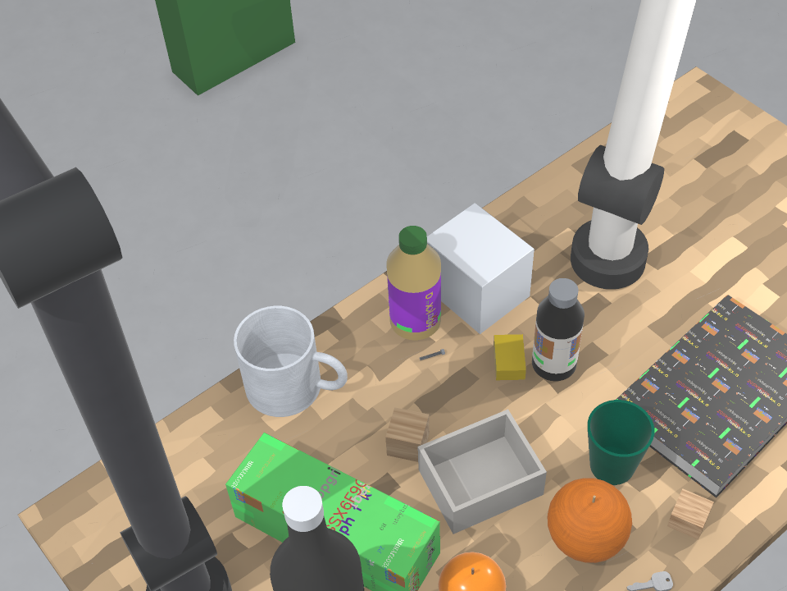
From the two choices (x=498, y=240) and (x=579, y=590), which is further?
(x=498, y=240)

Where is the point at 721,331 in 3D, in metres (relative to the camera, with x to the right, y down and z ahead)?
(0.366, 0.040, 1.302)

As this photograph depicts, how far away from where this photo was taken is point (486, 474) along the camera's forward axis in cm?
122.4

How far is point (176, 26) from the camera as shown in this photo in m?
2.608

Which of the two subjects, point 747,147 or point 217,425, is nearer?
point 217,425

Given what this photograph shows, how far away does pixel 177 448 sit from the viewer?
4.133 feet

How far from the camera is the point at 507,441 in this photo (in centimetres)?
124.6

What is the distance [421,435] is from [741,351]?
14.57 inches

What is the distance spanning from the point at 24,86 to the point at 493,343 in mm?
1856

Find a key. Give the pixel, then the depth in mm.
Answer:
(654,583), 1143 mm

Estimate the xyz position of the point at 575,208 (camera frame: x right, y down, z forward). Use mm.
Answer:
(228, -109, 1454)

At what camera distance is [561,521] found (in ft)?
3.686

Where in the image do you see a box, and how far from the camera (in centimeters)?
[349, 510], 112.8 centimeters

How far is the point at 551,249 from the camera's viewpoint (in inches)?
55.68

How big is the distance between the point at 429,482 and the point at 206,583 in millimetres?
249

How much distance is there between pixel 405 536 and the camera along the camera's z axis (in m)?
1.109

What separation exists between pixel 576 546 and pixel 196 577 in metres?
0.361

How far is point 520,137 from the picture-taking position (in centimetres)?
262.4
